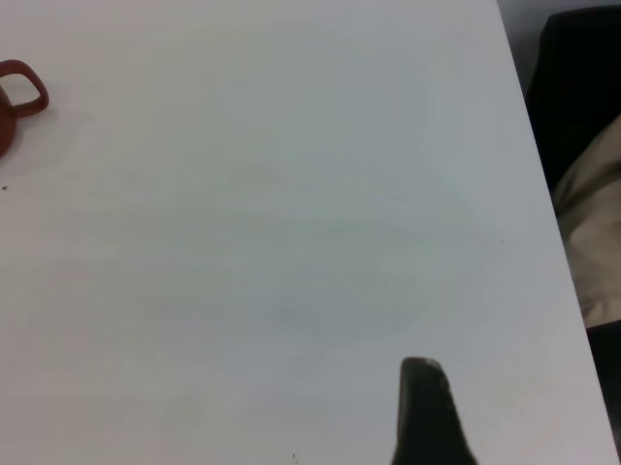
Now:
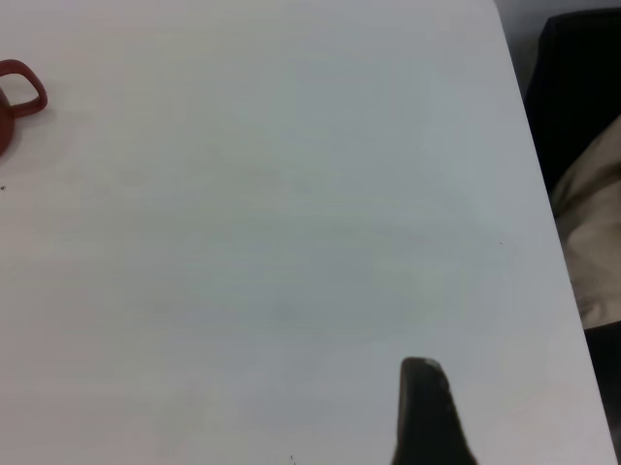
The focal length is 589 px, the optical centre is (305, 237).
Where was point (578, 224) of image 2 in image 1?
[580, 222]
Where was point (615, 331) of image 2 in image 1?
[617, 329]
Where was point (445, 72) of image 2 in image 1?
[446, 70]
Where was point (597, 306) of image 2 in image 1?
[599, 304]
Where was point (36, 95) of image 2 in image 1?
[37, 95]
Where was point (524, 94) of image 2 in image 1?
[525, 92]
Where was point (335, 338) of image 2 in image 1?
[335, 336]
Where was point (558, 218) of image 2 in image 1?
[560, 216]
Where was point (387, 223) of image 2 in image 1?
[388, 221]
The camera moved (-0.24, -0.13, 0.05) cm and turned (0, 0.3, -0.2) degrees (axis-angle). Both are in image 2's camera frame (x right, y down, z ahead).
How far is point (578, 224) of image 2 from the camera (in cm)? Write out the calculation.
Same point in image 1: (580, 222)
Lens distortion: small
Corrected for the turn = (580, 222) rotated by (0, -0.3, 0.2) degrees = (576, 223)
Shift in x = 576 - 578 = -2 px, too small to triangulate
Estimated depth ≈ 70.7 cm
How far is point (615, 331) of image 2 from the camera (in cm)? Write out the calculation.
Same point in image 1: (617, 329)
Lens distortion: small
Corrected for the turn = (617, 329) rotated by (0, -0.3, 0.2) degrees = (613, 330)
Shift in x = 613 - 615 = -2 px, too small to triangulate
Estimated depth ≈ 65.3 cm
